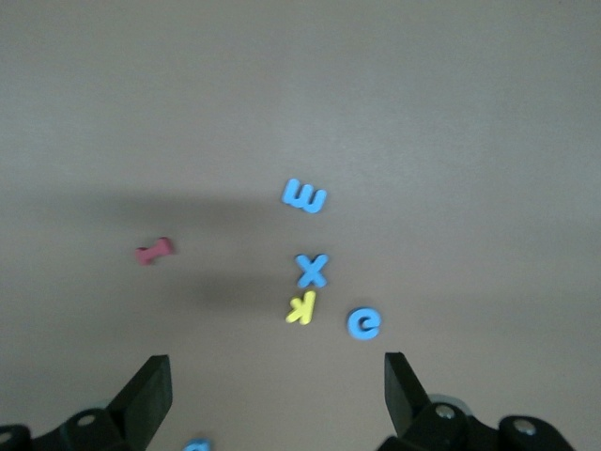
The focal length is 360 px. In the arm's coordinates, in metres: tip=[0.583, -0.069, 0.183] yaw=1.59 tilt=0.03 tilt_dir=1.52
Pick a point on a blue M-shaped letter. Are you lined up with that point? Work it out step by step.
Blue M-shaped letter: at (299, 201)
Spot straight below the gripper: (284, 265)
Offset right in the picture ≈ 0.015 m
Offset up in the picture ≈ 0.062 m
Picture right, in the arm's axes = (cos(yaw), sin(yaw)) = (cos(1.59), sin(1.59)) = (-0.019, 1.000)
Picture up, in the arm's axes = (-sin(yaw), cos(yaw)) = (-1.000, -0.019)
Move = offset right * picture right + offset up * picture up = 0.015 * (-0.019, 1.000) + 0.062 * (-1.000, -0.019) = (-0.062, 0.014) m
New position = tip + move = (0.583, -0.069) + (-0.062, 0.014) = (0.521, -0.055) m
Distance to move = sqrt((-0.062)^2 + 0.014^2) = 0.064 m
Lined up (within 0.02 m)? 0.064 >= 0.02, so no
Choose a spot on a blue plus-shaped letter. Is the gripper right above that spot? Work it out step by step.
Blue plus-shaped letter: at (312, 268)
Spot straight below the gripper: (284, 265)
Offset right in the picture ≈ 0.027 m
Offset up in the picture ≈ -0.002 m
Picture right, in the arm's axes = (cos(yaw), sin(yaw)) = (cos(1.59), sin(1.59)) = (-0.019, 1.000)
Picture up, in the arm's axes = (-sin(yaw), cos(yaw)) = (-1.000, -0.019)
Move = offset right * picture right + offset up * picture up = 0.027 * (-0.019, 1.000) + (-0.002) * (-1.000, -0.019) = (0.001, 0.027) m
New position = tip + move = (0.583, -0.069) + (0.001, 0.027) = (0.584, -0.042) m
Distance to move = sqrt(0.001^2 + 0.027^2) = 0.027 m
Lined up (within 0.02 m)? 0.027 >= 0.02, so no
